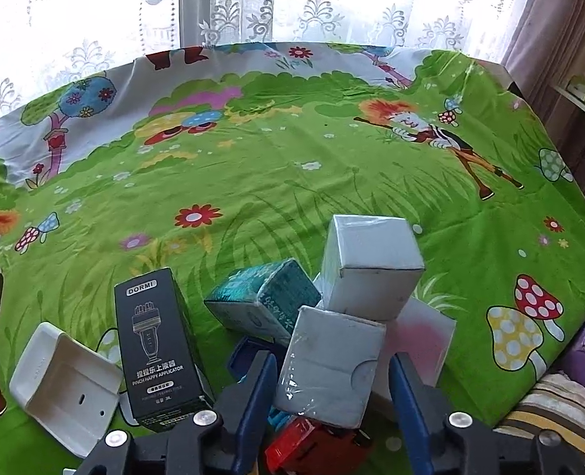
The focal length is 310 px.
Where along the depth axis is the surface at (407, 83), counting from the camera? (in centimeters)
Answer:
The camera is 52.5 centimeters from the surface at (407, 83).
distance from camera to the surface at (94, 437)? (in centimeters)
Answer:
Depth: 13.1 centimeters.
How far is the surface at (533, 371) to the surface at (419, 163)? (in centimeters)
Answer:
About 26.1 centimeters.
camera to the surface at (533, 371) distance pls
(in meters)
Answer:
It's about 0.170 meters away.
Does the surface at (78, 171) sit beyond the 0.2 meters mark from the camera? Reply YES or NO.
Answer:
YES
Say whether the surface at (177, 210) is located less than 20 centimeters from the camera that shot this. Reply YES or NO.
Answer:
NO
